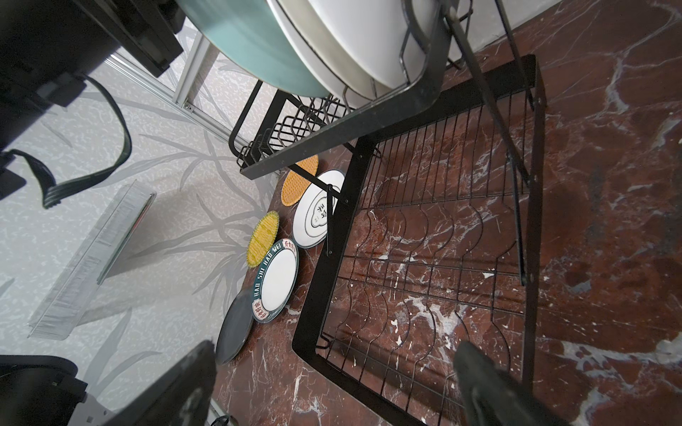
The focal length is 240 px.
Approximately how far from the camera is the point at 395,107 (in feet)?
0.46

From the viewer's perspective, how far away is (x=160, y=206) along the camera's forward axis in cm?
74.0

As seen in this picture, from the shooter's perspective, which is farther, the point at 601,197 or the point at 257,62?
the point at 601,197

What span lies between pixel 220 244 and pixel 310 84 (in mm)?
785

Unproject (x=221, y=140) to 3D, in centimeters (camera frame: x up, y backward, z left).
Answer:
(25.4, -88.9, 41.4)

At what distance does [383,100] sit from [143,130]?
34.51 inches

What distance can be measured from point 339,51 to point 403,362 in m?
0.34

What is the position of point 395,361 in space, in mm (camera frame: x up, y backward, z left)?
(-186, -324, -85)

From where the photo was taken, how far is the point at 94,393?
1.946 feet

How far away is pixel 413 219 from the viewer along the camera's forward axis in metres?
0.40

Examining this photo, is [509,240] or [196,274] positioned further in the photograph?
[196,274]

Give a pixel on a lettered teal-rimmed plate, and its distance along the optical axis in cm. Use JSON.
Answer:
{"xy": [275, 280], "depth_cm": 62.6}

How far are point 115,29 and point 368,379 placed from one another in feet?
1.35

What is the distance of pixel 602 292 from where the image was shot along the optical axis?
0.22m

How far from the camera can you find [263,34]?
142 mm

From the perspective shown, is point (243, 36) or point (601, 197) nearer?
point (243, 36)

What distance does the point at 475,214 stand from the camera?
12.84 inches

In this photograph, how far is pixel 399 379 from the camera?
311 mm
